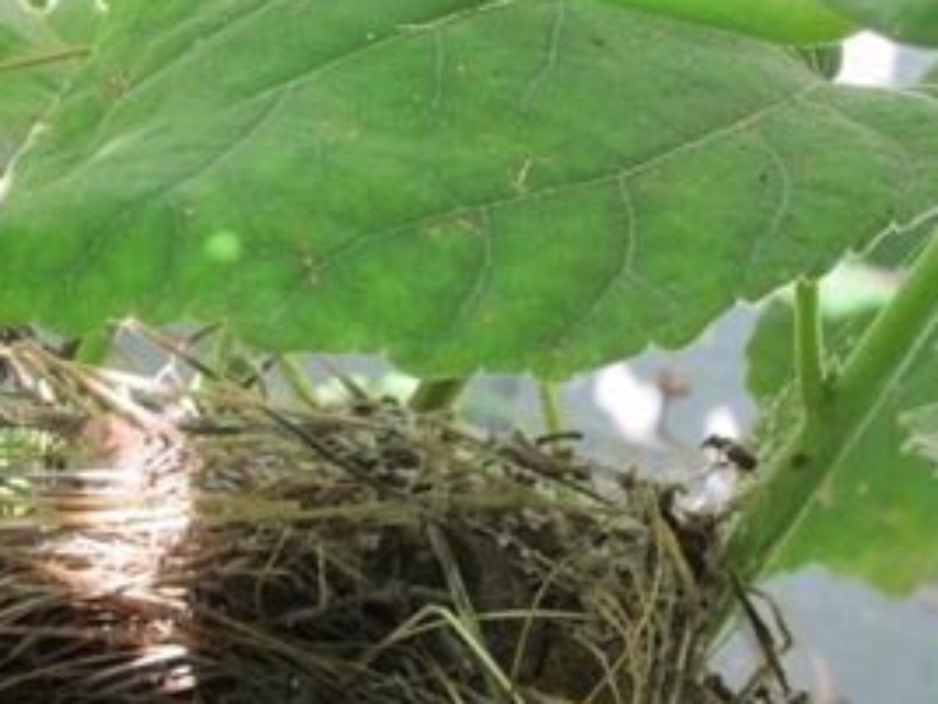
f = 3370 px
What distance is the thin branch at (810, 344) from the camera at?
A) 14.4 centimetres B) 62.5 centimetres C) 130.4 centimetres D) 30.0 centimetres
D) 30.0 centimetres
